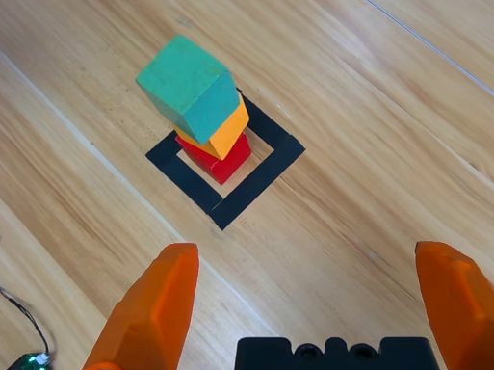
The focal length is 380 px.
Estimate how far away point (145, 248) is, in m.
0.322
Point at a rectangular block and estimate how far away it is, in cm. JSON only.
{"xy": [189, 86], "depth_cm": 21.8}
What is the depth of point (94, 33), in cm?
36.8
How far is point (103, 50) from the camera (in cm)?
36.4
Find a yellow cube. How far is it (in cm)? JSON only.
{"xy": [229, 132], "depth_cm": 27.6}
